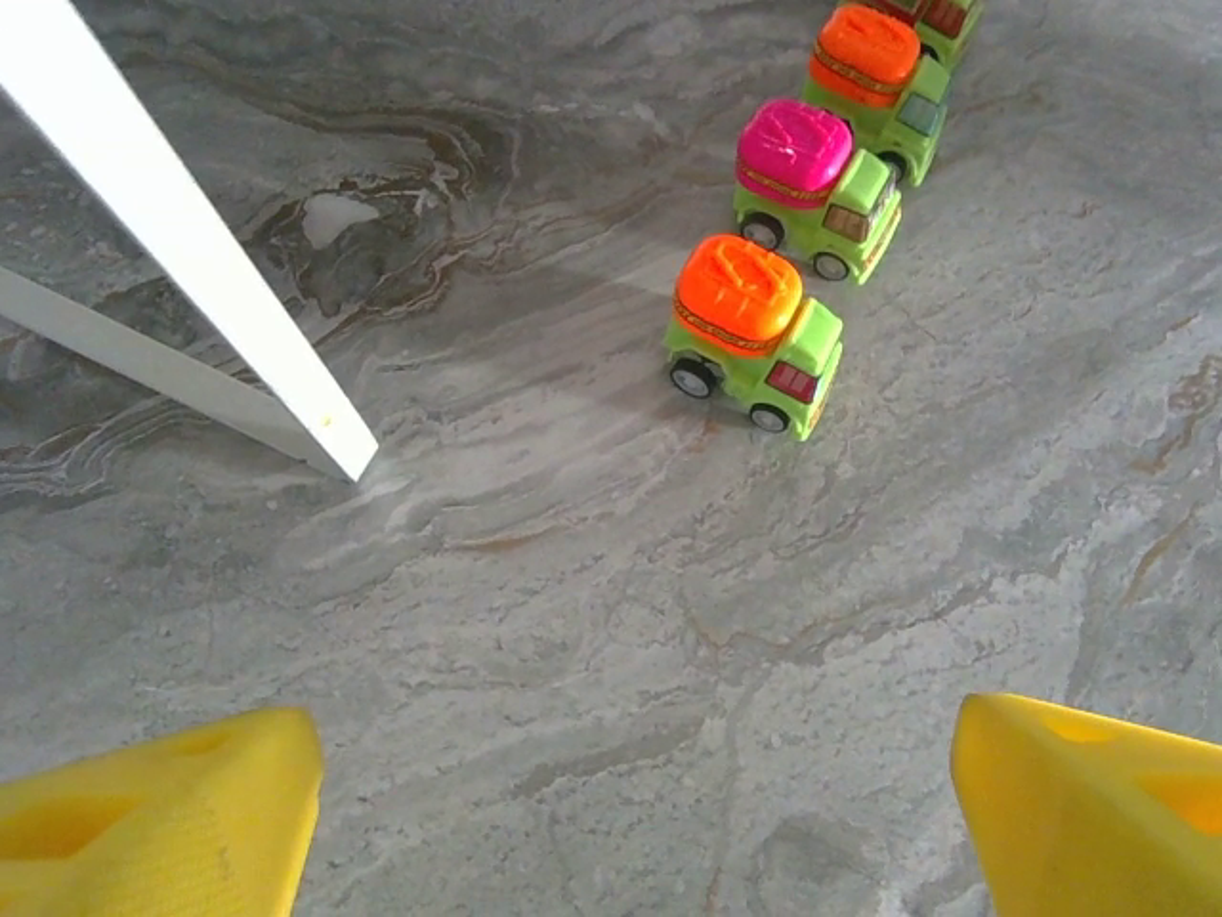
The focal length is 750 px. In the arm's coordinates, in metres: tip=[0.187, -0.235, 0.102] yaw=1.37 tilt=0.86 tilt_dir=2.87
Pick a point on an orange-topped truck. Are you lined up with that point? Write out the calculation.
Orange-topped truck: at (749, 335)
Going straight down, the gripper lands at: (599, 761)
Offset right in the image ~ 0.033 m
Offset up in the image ~ 0.094 m
Image right, in the arm's axes = (cos(yaw), sin(yaw)) = (cos(1.37), sin(1.37)) = (0.199, 0.980)
Image up, in the arm's axes = (-sin(yaw), cos(yaw)) = (-0.980, 0.199)
Move = offset right * image right + offset up * image up = 0.033 * (0.199, 0.980) + 0.094 * (-0.980, 0.199) = (-0.086, 0.051) m
New position = tip + move = (0.187, -0.235) + (-0.086, 0.051) = (0.101, -0.184) m
Length of the move = sqrt((-0.086)**2 + 0.051**2) = 0.100 m
Lined up (within 0.02 m)? 0.100 >= 0.02, so no
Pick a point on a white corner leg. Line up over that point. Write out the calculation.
White corner leg: at (58, 71)
Going straight down, the gripper lands at: (599, 761)
Offset right in the image ~ -0.065 m
Offset up in the image ~ 0.065 m
Image right, in the arm's axes = (cos(yaw), sin(yaw)) = (cos(1.37), sin(1.37)) = (0.199, 0.980)
Image up, in the arm's axes = (-sin(yaw), cos(yaw)) = (-0.980, 0.199)
Move = offset right * image right + offset up * image up = -0.065 * (0.199, 0.980) + 0.065 * (-0.980, 0.199) = (-0.077, -0.051) m
New position = tip + move = (0.187, -0.235) + (-0.077, -0.051) = (0.110, -0.286) m
Length of the move = sqrt((-0.077)**2 + (-0.051)**2) = 0.092 m
Lined up already (within 0.02 m)? 0.092 >= 0.02, so no
